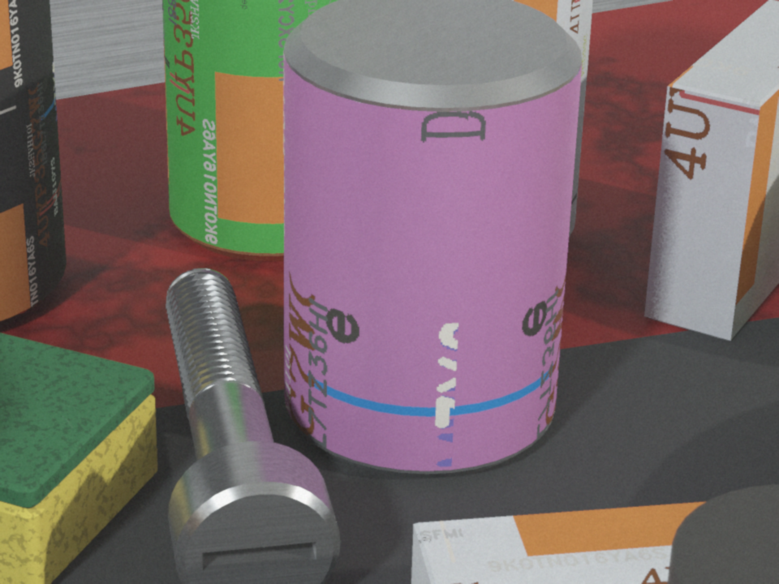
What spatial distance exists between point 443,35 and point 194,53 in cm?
12.3

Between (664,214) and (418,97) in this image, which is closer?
(418,97)

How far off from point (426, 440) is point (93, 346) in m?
0.118

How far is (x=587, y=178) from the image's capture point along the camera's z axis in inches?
26.14

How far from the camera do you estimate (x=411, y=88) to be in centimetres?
44.7

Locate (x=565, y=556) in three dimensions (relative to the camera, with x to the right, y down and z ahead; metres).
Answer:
(0.037, 0.055, 0.399)

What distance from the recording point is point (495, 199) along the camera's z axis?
0.460 metres

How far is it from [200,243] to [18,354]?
127 mm

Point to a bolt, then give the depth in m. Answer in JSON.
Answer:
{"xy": [240, 475], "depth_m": 0.432}

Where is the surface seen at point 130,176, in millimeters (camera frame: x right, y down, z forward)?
(-89, -40, 657)

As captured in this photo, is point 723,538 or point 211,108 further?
point 211,108

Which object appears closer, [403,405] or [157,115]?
[403,405]

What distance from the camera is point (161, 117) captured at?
701 millimetres

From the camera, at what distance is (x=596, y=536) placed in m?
0.406

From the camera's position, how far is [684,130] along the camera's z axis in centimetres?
54.4

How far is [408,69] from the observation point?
0.455 m

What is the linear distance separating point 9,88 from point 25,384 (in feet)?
0.313

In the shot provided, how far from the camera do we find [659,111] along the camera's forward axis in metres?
0.717
